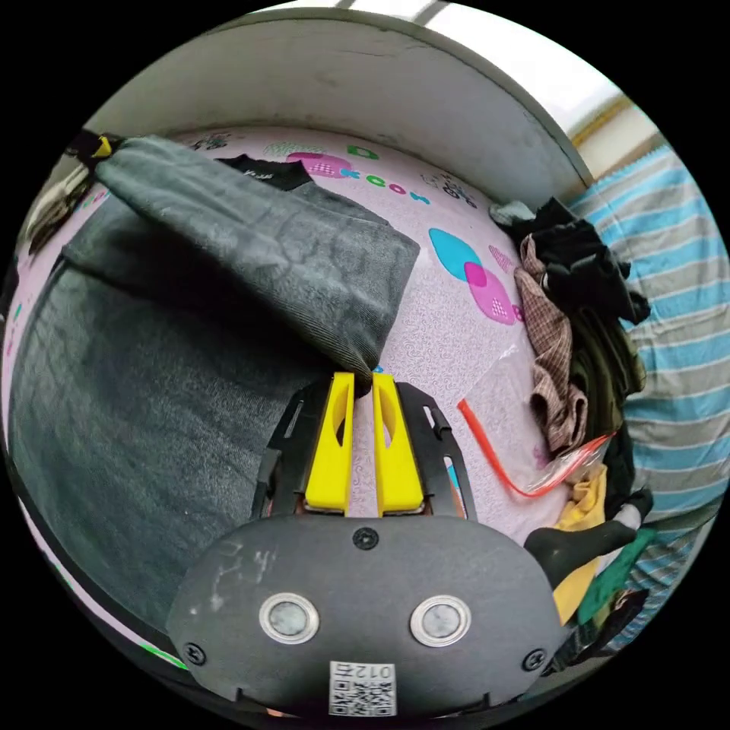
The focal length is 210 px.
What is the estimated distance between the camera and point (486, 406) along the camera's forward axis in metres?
0.284

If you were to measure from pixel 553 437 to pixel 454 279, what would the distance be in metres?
0.349

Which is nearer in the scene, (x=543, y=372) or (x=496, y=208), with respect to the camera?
(x=543, y=372)

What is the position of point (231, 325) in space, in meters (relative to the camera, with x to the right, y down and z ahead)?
(-0.130, -0.045, 0.179)

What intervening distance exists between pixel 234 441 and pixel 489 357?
35.9 cm

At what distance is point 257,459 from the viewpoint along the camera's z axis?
16.0cm

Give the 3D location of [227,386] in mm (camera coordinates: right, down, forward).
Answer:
(-124, 13, 167)

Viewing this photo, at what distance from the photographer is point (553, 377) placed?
1.062 ft

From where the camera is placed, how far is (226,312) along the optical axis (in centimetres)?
17.8

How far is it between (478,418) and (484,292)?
0.249 meters

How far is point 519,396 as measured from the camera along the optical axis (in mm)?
323

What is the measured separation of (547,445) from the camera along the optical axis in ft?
1.078

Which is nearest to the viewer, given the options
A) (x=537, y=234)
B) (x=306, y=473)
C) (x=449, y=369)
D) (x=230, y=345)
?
(x=306, y=473)

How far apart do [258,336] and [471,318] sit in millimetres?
312

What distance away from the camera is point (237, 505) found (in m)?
0.142

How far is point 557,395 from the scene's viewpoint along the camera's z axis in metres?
0.300

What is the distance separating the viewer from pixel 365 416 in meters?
0.215

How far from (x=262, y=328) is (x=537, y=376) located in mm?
455

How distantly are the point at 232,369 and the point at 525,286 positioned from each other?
55.8 cm

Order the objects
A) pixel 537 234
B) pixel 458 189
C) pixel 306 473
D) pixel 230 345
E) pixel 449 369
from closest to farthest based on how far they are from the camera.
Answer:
pixel 306 473
pixel 230 345
pixel 449 369
pixel 537 234
pixel 458 189

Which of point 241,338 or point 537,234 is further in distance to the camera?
point 537,234

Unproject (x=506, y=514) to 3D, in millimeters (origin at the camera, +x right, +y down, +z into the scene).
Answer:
(223, 226, 254)

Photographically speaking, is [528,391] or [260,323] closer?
[260,323]
